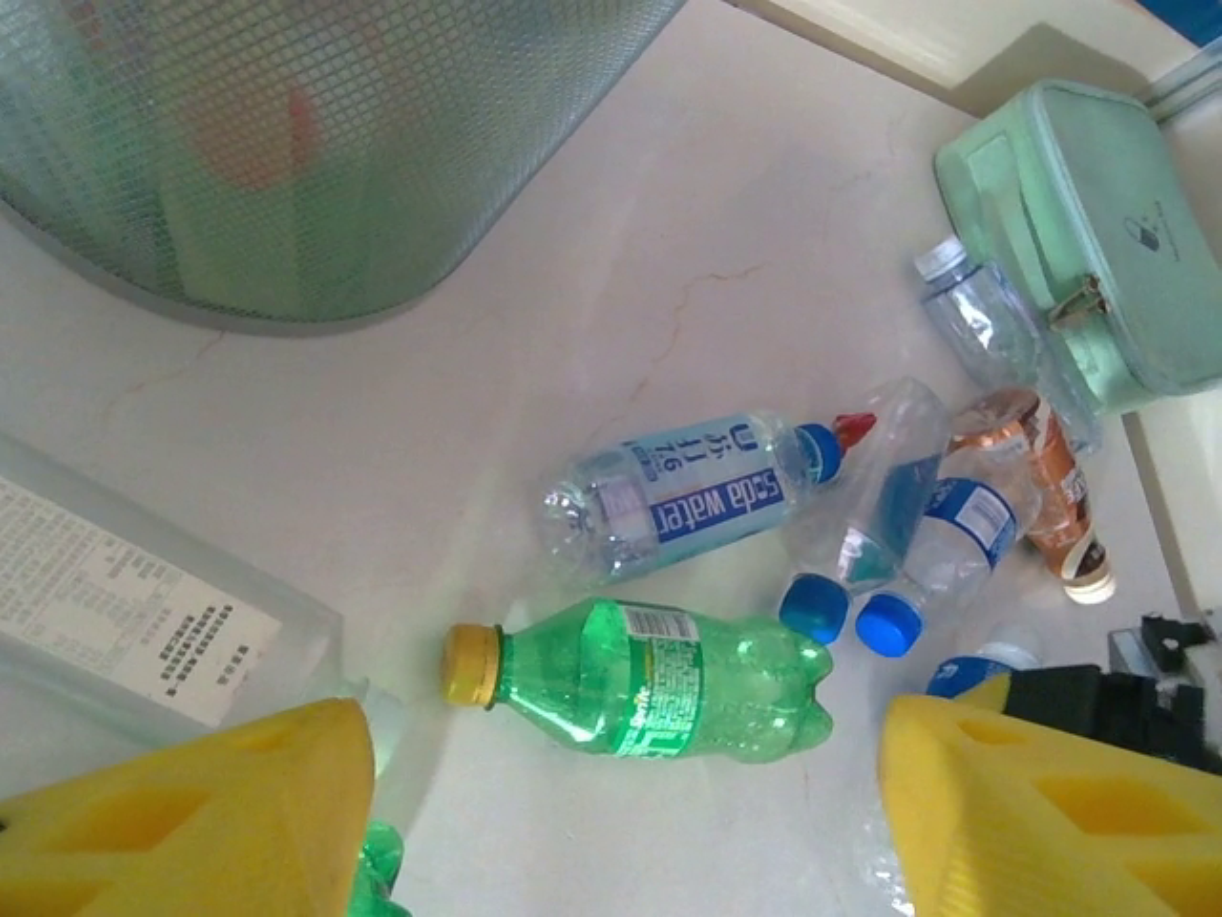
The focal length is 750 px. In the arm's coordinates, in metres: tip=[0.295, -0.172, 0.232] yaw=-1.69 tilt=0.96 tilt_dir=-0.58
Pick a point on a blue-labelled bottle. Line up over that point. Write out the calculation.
Blue-labelled bottle: pixel (652, 501)
Going straight down, the gripper lands at: (302, 749)
Gap right in the picture: about 0.111 m
Gap up in the picture: about 0.092 m
Picture right, in the arm's axes = (cos(yaw), sin(yaw)) = (cos(-1.69), sin(-1.69)) = (-0.119, -0.993)
Picture up, in the arm's axes = (-sin(yaw), cos(yaw)) = (0.993, -0.119)
Move = gap right * picture right + gap up * picture up = 0.111 * (-0.119, -0.993) + 0.092 * (0.993, -0.119) = (0.078, -0.121) m
Target = tip + move = (0.295, -0.172) + (0.078, -0.121) = (0.373, -0.293) m
Distance to move = sqrt(0.078^2 + (-0.121)^2) = 0.144 m
Already lined up (within 0.02 m)? 0.144 >= 0.02, so no
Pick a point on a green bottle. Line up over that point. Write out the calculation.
Green bottle: pixel (625, 679)
Going straight down, the gripper lands at: (302, 749)
Gap right in the picture: about 0.099 m
Gap up in the picture: about 0.024 m
Picture right, in the arm's axes = (cos(yaw), sin(yaw)) = (cos(-1.69), sin(-1.69)) = (-0.119, -0.993)
Picture up, in the arm's axes = (-sin(yaw), cos(yaw)) = (0.993, -0.119)
Move = gap right * picture right + gap up * picture up = 0.099 * (-0.119, -0.993) + 0.024 * (0.993, -0.119) = (0.012, -0.101) m
Target = tip + move = (0.295, -0.172) + (0.012, -0.101) = (0.307, -0.273) m
Distance to move = sqrt(0.012^2 + (-0.101)^2) = 0.102 m
Already lined up (within 0.02 m)? 0.102 >= 0.02, so no
